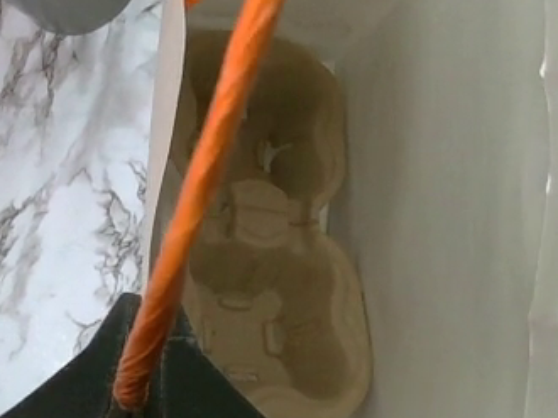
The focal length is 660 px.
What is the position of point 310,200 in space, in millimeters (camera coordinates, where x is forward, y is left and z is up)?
(366, -16, 4)

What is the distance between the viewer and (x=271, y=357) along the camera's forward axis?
350mm

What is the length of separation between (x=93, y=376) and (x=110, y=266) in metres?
0.365

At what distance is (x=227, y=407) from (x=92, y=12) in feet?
1.356

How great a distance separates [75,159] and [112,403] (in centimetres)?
40.0

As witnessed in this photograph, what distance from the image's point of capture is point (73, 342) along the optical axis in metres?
0.446

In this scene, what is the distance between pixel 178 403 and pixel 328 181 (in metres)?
0.286

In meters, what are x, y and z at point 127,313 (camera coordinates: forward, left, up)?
(0.127, 0.030, -0.021)

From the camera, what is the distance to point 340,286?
350 millimetres

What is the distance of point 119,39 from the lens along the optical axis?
46.3 cm

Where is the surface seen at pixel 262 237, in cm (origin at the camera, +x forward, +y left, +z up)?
(35.1, 0.9, -1.5)

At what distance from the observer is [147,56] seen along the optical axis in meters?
0.458

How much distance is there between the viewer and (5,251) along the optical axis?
0.462 m

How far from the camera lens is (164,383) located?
0.300 feet

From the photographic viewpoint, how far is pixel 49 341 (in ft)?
1.474

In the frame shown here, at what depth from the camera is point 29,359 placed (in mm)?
450
